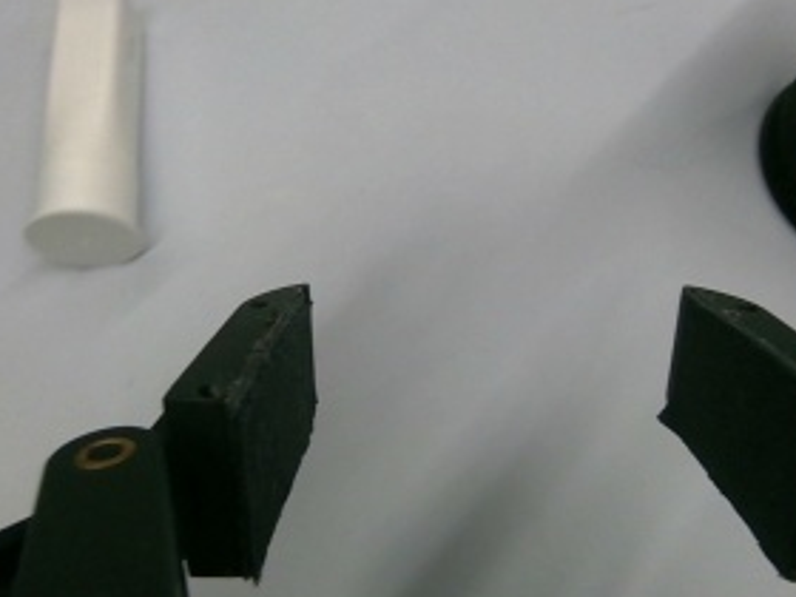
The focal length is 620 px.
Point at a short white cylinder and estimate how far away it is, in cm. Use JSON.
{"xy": [92, 120], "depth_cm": 17.0}
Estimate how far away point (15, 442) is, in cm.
15.3
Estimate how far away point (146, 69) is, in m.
0.21
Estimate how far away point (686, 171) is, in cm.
19.1
